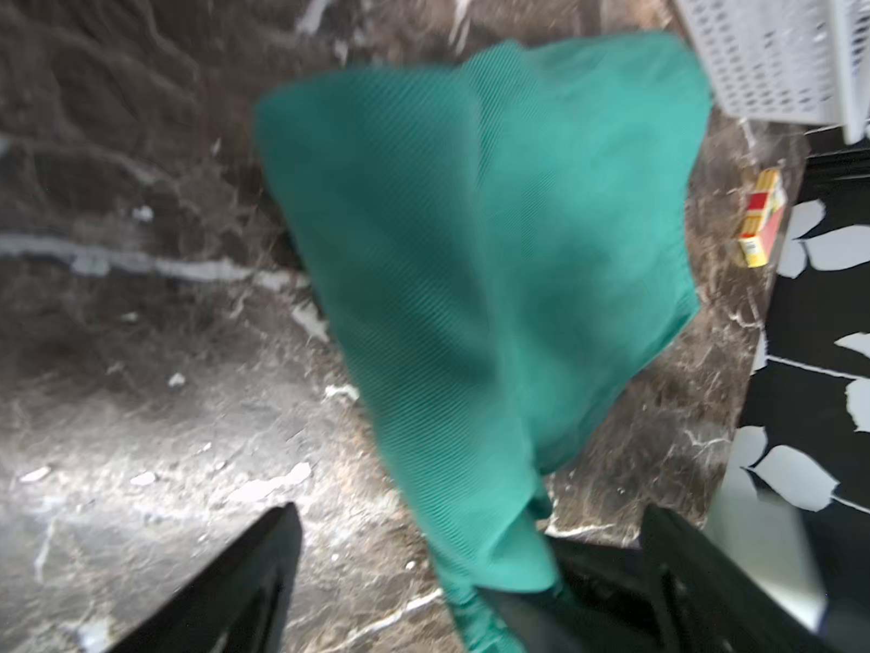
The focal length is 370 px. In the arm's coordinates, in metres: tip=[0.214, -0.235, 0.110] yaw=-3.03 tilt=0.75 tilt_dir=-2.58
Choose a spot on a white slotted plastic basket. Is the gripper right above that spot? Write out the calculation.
White slotted plastic basket: pixel (792, 57)
Spot straight below the gripper: (341, 407)
Error right in the picture ≈ 0.299 m
Error up in the picture ≈ 0.194 m
Picture right, in the arm's axes = (cos(yaw), sin(yaw)) = (cos(-3.03), sin(-3.03)) = (-0.994, -0.111)
Picture up, in the arm's axes = (-sin(yaw), cos(yaw)) = (0.111, -0.994)
Move = error right * picture right + error up * picture up = 0.299 * (-0.994, -0.111) + 0.194 * (0.111, -0.994) = (-0.276, -0.226) m
New position = tip + move = (0.214, -0.235) + (-0.276, -0.226) = (-0.062, -0.461) m
Length of the move = sqrt((-0.276)^2 + (-0.226)^2) = 0.357 m
Lined up (within 0.02 m)? 0.357 >= 0.02, so no
